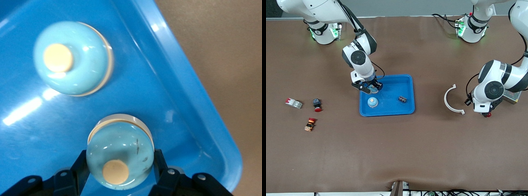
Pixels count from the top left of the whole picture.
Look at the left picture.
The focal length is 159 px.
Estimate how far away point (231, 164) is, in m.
0.130
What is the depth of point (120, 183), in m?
0.118
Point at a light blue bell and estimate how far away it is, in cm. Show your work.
Pixel: (120, 155)
Edges: (86, 149), (153, 155)
Size in pixels = sqrt((153 - 86)^2 + (155 - 149)^2) = 67 px
Physical size: about 5.5 cm
Depth = focal length * physical size / size in pixels = 159 * 5.5 / 67 = 13.1 cm
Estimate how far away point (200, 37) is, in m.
0.145
